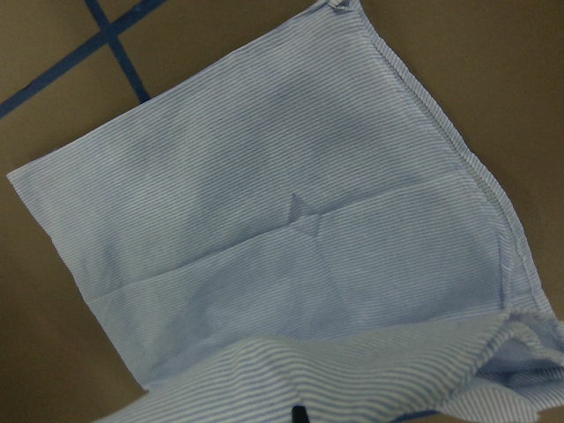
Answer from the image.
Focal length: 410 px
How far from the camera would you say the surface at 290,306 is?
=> 33.7 cm.
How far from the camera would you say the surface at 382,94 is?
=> 27.1 cm.
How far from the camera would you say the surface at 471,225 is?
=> 28.6 cm.
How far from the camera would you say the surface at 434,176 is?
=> 28.1 cm.
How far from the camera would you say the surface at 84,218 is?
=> 35.4 cm.
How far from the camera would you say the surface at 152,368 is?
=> 39.3 cm.
